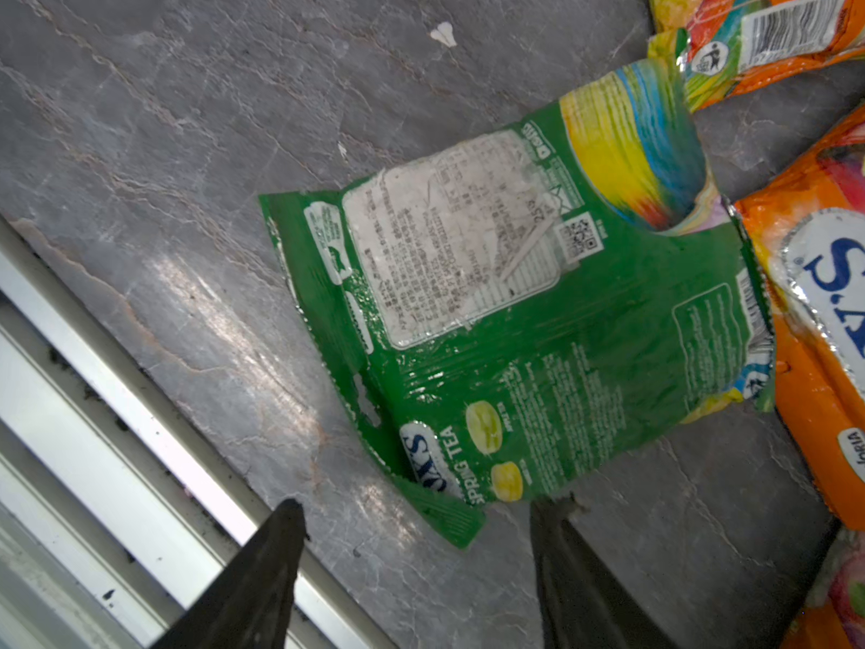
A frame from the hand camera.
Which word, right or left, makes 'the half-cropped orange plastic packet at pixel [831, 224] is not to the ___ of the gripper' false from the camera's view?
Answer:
right
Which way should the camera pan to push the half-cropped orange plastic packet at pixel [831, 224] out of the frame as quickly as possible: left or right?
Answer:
left
